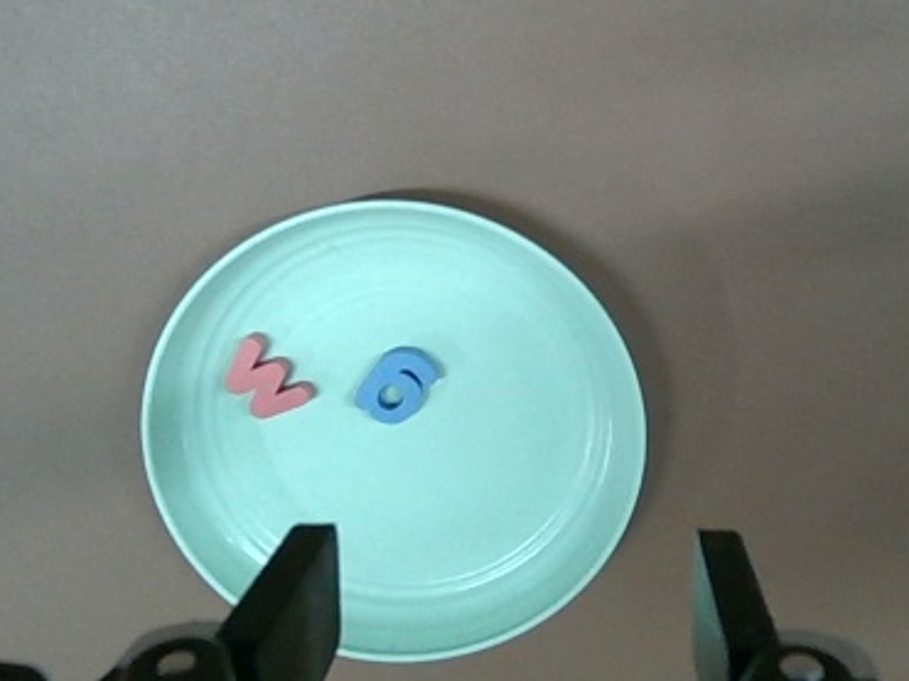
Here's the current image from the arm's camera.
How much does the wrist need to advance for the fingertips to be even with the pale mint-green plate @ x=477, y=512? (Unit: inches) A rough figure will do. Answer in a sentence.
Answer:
Depth-wise, along the approach, the pale mint-green plate @ x=477, y=512 lies in front of the fingers by 9 in.
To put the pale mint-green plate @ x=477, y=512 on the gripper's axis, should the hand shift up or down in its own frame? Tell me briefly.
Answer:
You'd move down.
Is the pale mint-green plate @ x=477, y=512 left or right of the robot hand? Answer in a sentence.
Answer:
Horizontally, the pale mint-green plate @ x=477, y=512 is offset from the gripper to the left.
